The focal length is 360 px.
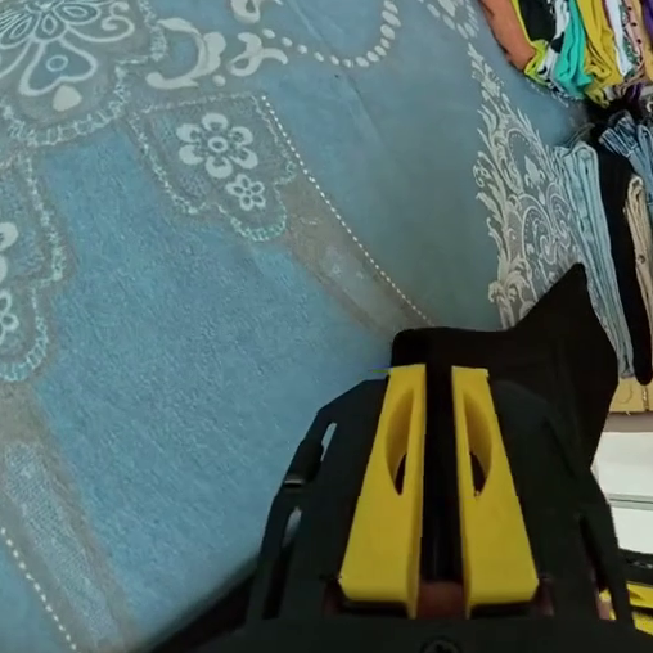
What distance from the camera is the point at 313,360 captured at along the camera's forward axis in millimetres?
176

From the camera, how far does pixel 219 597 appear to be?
0.417ft

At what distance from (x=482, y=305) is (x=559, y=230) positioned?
0.238m

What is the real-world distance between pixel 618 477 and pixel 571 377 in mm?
2067

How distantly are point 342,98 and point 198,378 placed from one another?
0.622 feet

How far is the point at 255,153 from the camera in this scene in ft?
0.581

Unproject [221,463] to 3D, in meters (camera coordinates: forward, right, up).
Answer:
(0.144, -0.046, -0.054)

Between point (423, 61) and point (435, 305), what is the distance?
23.3 cm

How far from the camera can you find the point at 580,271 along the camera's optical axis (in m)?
0.367

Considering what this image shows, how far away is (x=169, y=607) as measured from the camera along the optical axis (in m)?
0.116

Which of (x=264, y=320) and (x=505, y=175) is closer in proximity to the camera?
(x=264, y=320)

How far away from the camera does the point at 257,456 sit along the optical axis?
0.501 ft

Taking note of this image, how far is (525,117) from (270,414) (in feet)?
1.551

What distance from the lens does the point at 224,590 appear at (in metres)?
0.129

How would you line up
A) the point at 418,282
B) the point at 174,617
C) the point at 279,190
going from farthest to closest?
the point at 418,282 > the point at 279,190 > the point at 174,617

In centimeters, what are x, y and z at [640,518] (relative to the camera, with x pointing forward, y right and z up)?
(141.0, 187.5, -117.1)

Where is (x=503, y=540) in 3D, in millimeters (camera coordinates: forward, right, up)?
(57, 33, -42)

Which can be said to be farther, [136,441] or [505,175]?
[505,175]

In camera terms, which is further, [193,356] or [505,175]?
[505,175]

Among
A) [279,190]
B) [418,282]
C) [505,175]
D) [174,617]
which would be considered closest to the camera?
[174,617]

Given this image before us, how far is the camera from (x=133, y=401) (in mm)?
131

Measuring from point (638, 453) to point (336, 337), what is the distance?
213.6 centimetres

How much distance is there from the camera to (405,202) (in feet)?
0.764
